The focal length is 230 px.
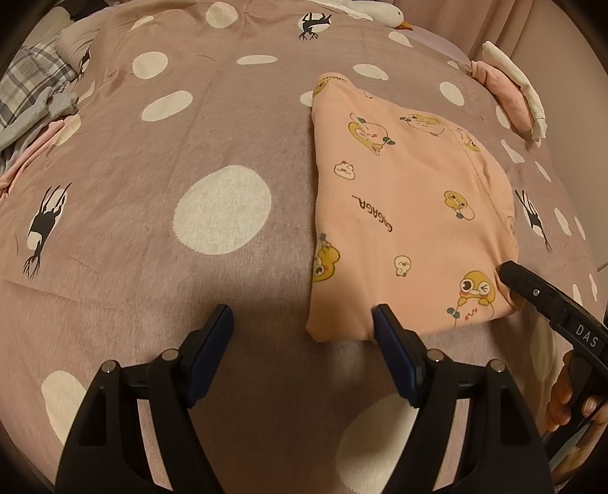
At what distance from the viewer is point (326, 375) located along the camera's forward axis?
10.5 centimetres

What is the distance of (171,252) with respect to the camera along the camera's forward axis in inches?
4.87

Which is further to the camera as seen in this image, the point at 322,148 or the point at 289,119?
the point at 289,119

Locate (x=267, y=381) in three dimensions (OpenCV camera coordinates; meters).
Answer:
(-0.018, 0.065, 0.100)

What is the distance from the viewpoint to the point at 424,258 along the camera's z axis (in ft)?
0.432

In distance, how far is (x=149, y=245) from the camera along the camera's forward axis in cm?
12.3

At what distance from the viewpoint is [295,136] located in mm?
189

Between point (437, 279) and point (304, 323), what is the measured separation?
0.087 metres

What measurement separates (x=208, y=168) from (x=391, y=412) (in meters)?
0.202

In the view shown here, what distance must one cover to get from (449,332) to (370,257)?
0.078 metres

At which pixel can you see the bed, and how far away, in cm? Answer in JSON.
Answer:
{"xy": [152, 236], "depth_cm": 12.7}

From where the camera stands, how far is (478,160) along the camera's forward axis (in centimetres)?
15.5

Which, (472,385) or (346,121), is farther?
(346,121)

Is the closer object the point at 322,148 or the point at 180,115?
the point at 322,148

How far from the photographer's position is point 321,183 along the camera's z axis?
4.96 inches

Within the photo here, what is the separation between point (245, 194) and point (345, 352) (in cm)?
11.6

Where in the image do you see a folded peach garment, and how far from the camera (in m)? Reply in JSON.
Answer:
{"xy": [403, 213], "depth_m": 0.140}

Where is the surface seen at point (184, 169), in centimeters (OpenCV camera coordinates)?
(-9.3, -6.1, 15.6)

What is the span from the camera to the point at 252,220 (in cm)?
14.2
